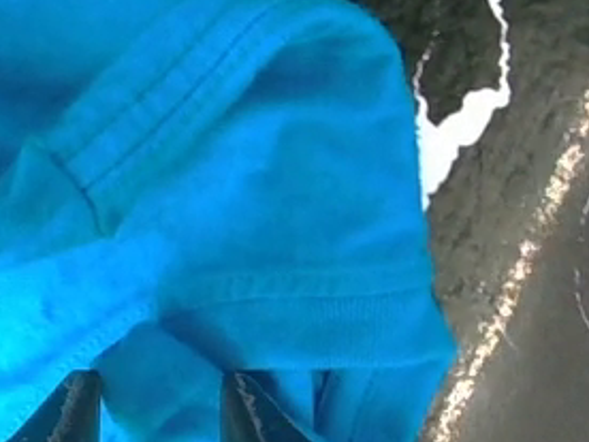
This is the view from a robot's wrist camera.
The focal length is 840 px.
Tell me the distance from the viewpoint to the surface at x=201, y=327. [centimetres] From the lens, the surface at x=201, y=327 is about 15.7 centimetres away.
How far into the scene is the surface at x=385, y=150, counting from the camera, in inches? The camera sees the surface at x=385, y=150 at a depth of 5.9 inches.
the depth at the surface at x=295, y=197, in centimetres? The range from the camera to the surface at x=295, y=197 is 15.0 centimetres.
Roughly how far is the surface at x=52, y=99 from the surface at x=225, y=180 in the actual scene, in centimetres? The estimated distance from the surface at x=225, y=180 to the surface at x=52, y=99 is 3.4 centimetres.
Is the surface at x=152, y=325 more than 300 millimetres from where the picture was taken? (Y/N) N
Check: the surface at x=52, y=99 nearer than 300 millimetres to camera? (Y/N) Y
